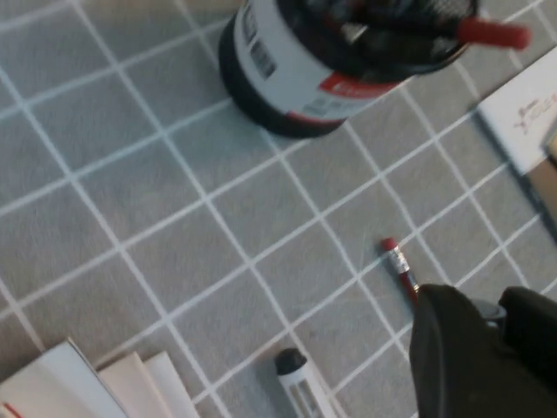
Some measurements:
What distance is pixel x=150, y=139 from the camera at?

10 inches

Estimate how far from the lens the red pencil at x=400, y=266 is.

11 inches

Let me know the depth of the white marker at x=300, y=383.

10 inches

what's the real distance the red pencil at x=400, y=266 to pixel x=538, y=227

4 inches

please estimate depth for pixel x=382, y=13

7 inches

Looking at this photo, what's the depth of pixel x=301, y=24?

8 inches

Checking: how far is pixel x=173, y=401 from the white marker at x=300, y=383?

2 inches

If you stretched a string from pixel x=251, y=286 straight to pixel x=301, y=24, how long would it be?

5 inches

